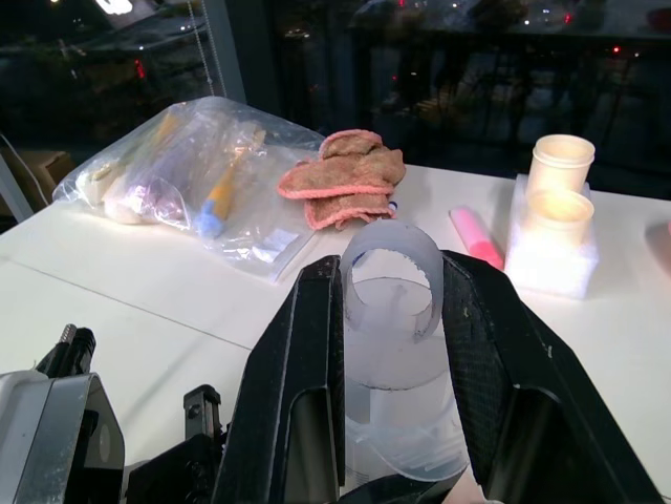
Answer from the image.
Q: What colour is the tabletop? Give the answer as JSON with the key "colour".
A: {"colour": "white"}
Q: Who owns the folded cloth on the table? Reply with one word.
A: Unknown
Q: how far apart the cloth at x=346, y=177 and the point at x=90, y=439
Use millimetres.
A: 449
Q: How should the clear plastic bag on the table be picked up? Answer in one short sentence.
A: Grip a gathered fold of the plastic and lift slowly so that nothing spills out.
